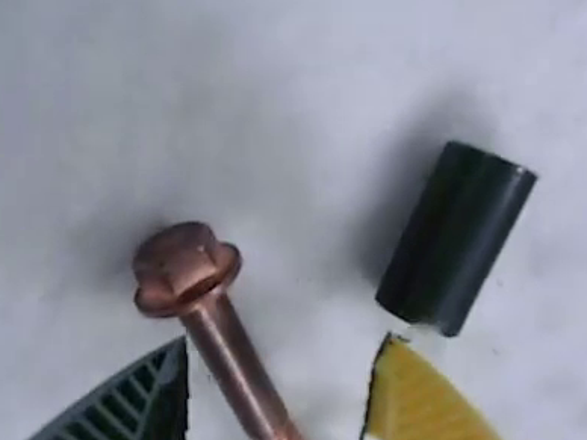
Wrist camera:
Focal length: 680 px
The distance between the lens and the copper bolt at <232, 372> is 13.2 cm.
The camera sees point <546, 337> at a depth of 16.5 cm.
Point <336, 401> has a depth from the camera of 15.4 cm.
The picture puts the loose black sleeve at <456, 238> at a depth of 13.6 cm.
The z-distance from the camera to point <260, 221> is 13.9 cm.
